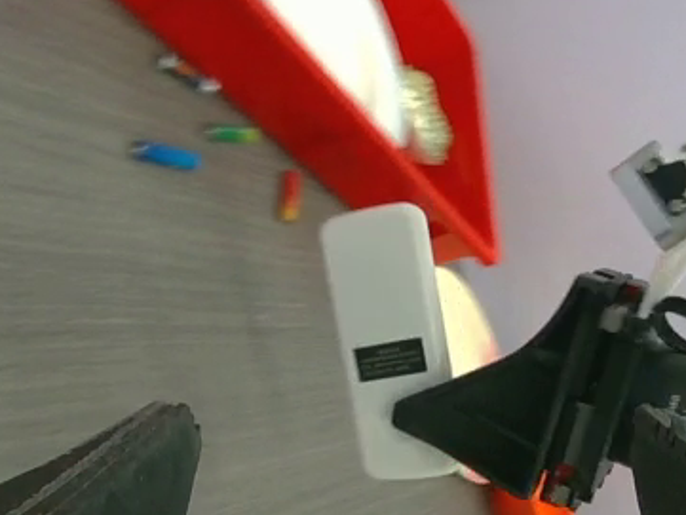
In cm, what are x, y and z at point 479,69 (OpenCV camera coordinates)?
(16.1, -21.7, 88.0)

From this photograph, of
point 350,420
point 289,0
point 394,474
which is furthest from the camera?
point 289,0

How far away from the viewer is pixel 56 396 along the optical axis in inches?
13.27

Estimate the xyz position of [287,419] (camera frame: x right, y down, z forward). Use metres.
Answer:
(-0.034, 0.102, 0.468)

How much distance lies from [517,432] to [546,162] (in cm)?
55.8

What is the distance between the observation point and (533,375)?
1.024ft

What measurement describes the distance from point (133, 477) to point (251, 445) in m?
0.325

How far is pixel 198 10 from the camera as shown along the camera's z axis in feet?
1.492

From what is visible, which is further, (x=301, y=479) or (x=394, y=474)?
(x=301, y=479)

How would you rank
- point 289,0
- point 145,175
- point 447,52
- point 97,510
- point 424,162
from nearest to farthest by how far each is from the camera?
point 97,510 < point 145,175 < point 289,0 < point 424,162 < point 447,52

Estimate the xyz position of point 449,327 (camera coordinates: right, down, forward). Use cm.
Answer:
(10.2, 6.8, 70.7)

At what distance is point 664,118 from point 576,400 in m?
0.561

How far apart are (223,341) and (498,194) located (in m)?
0.490

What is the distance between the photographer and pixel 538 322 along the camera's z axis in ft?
2.636

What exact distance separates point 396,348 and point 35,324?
16.1 centimetres

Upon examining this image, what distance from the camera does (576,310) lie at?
11.70 inches

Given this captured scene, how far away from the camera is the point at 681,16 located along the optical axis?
0.765m

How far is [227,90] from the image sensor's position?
51.4 cm

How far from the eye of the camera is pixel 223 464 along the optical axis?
0.408 metres

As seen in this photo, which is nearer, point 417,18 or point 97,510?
point 97,510

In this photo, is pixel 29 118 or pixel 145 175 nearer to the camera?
pixel 29 118

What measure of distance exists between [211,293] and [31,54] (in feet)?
0.496

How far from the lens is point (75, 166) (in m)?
0.391
